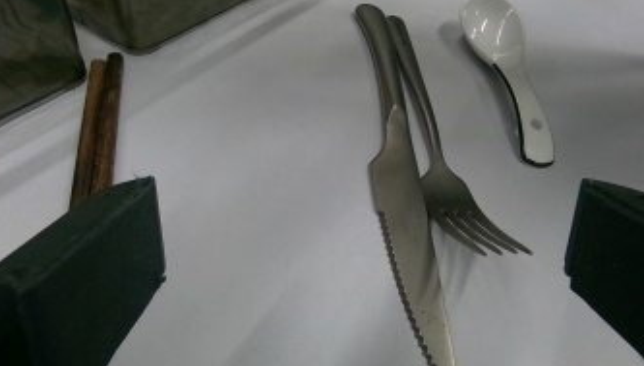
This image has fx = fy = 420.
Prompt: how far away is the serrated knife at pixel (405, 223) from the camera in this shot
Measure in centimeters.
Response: around 16.5 cm

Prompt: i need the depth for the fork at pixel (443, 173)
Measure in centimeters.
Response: around 18.6 cm

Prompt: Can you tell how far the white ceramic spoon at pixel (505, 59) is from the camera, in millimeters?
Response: around 239 mm

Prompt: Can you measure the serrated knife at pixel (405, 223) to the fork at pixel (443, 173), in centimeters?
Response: around 3.6 cm

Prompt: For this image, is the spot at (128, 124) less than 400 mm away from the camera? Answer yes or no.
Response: yes

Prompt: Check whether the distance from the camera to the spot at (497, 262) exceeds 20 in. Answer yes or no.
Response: no

